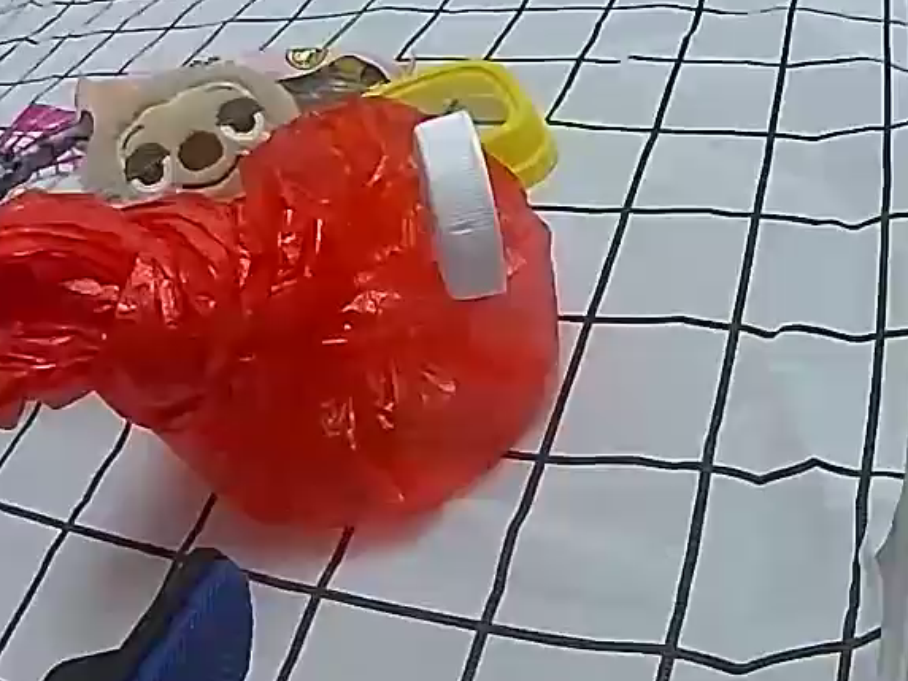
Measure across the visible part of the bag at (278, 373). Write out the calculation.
Real size: about 7.3 cm
Edge pixels: (228, 199), (323, 525)
Apparent size = sqrt((323 - 228)^2 + (525 - 199)^2) = 340 px
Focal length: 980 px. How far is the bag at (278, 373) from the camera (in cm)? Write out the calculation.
Depth = focal length * real size / apparent size = 980 * 7.3 / 340 = 21.0 cm
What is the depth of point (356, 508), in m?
0.204
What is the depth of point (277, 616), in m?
0.198
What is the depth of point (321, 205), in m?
0.207
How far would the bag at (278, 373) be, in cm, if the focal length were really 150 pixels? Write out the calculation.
Depth = focal length * real size / apparent size = 150 * 7.3 / 340 = 3.2 cm
